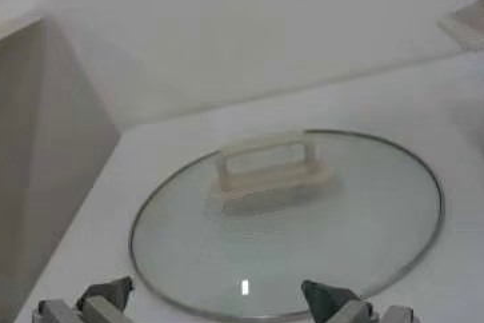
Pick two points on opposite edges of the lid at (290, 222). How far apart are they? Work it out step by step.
Real span ≈ 26.8 cm
Opposite edges: (135, 266), (437, 182)
Span in the image = √((437 - 135)² + (266 - 182)²) = 313 px
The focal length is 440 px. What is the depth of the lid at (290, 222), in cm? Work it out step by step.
Distance from the camera = focal length × real span / span in the image = 440 × 26.8 / 313 = 37.7 cm
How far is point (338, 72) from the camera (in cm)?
62.2
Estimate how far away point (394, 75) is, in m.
0.58
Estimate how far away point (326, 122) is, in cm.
52.8
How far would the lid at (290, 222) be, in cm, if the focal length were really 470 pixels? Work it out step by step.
Distance from the camera = focal length × real span / span in the image = 470 × 26.8 / 313 = 40.2 cm
